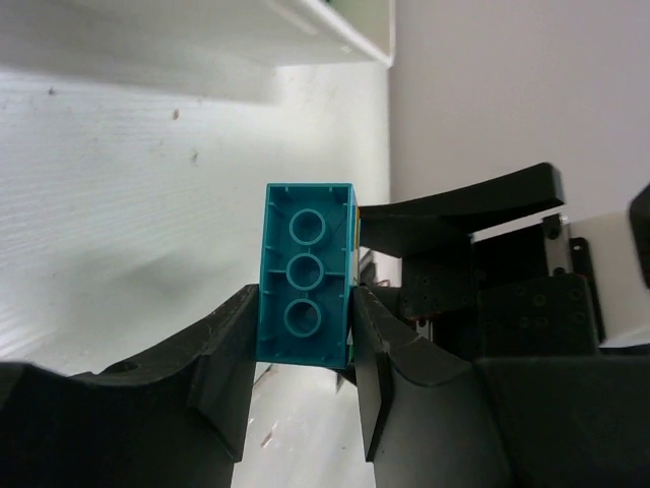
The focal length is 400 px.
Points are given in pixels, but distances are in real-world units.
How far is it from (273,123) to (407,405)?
12.05 inches

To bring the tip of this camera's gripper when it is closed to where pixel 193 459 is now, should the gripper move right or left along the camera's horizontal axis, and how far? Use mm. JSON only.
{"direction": "left", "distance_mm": 19}

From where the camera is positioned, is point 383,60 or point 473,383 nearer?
point 473,383

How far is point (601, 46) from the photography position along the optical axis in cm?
61.3

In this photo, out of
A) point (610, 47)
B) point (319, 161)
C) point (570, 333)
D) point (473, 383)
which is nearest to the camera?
point (473, 383)

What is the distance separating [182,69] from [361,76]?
0.374 m

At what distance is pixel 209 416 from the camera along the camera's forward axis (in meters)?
0.077

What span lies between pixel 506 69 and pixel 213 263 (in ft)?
2.090

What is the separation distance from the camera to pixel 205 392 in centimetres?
7.4

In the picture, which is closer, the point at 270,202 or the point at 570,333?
the point at 270,202

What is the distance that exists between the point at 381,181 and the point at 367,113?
13.4cm

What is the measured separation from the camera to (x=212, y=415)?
7.9 cm

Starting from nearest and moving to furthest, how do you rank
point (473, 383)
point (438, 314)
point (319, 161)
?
point (473, 383)
point (438, 314)
point (319, 161)

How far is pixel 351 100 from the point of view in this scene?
51.4 cm

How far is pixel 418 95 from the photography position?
2.380ft

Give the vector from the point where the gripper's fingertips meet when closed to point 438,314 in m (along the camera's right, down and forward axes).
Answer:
(0.068, 0.020, 0.074)

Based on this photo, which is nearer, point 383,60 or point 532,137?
point 383,60

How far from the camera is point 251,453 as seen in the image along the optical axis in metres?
0.313

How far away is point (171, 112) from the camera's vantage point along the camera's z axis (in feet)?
0.718

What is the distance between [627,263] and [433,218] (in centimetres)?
8.6

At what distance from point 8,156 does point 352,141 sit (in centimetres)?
42.4

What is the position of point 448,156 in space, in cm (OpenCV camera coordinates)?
(22.6, -17.5, 73.9)

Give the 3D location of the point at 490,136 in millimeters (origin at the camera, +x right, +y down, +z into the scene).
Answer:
(290, -202, 705)

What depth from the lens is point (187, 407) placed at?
6.6cm

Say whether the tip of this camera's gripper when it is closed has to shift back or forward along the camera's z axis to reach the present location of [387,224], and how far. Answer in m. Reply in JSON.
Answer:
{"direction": "forward", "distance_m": 0.061}

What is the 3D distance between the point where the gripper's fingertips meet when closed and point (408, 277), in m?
0.113

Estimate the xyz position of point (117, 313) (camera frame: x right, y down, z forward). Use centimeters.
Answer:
(-10.2, 3.1, 19.2)
